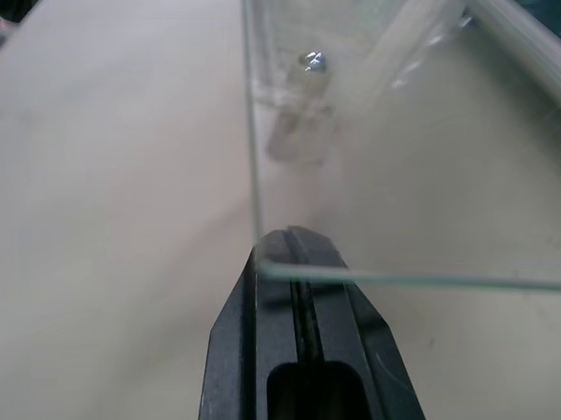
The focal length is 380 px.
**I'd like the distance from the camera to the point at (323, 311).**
6.6 centimetres

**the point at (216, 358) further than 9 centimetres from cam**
nope

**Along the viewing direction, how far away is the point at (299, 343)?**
6.1 centimetres

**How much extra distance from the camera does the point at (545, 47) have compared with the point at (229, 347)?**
9.3 centimetres

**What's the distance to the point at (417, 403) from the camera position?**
5.8 centimetres

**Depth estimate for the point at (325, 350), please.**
6.0 centimetres

